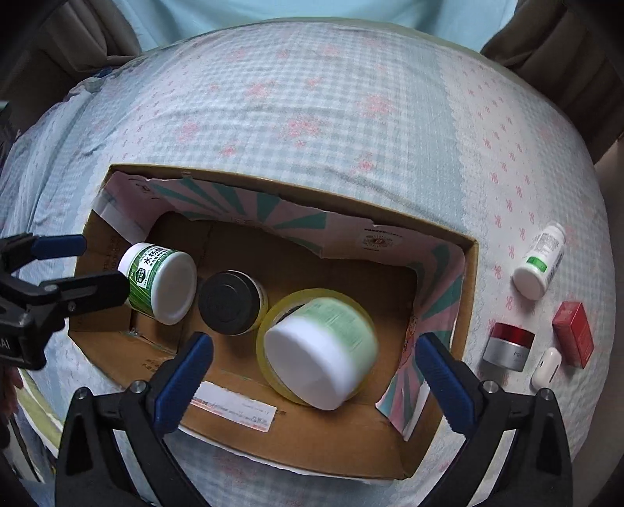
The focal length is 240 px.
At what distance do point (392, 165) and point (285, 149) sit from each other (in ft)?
0.390

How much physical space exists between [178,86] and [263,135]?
25.8 cm

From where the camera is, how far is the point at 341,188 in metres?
0.231

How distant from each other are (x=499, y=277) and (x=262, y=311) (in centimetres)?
24.9

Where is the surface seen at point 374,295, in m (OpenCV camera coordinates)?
(0.056, 0.025, 0.209)

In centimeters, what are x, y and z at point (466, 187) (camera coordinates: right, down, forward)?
(17.6, -9.1, 22.1)

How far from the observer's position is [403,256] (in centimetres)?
17.9

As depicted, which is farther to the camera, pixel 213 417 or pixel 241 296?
pixel 241 296

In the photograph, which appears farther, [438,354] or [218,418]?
[218,418]

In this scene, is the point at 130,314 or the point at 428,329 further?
the point at 130,314

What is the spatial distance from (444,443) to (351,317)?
0.204 metres

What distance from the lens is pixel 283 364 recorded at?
0.150m

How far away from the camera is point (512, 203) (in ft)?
0.700

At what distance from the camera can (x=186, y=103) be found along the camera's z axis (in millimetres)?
275

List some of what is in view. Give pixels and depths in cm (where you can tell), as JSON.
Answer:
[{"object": "yellow tape roll", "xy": [273, 320]}, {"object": "cardboard box", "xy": [466, 281], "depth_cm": 12.1}, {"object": "white pill bottle", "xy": [540, 265]}, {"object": "black-lidded jar", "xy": [230, 302], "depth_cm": 17.5}, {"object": "white earbud case", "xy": [546, 369]}, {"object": "red box", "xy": [573, 334]}]

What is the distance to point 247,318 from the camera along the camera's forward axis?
17.5 cm

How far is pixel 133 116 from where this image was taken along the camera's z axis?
289 millimetres

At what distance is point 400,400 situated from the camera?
155 mm
